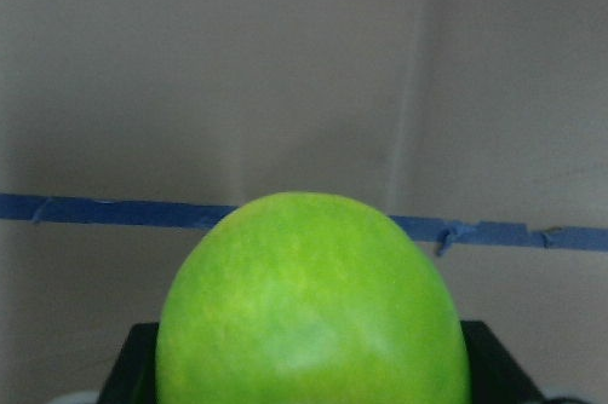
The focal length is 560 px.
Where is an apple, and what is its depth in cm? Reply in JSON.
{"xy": [309, 318], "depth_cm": 13.0}
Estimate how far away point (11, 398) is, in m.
0.228
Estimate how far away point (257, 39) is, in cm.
21.0
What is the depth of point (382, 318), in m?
0.132
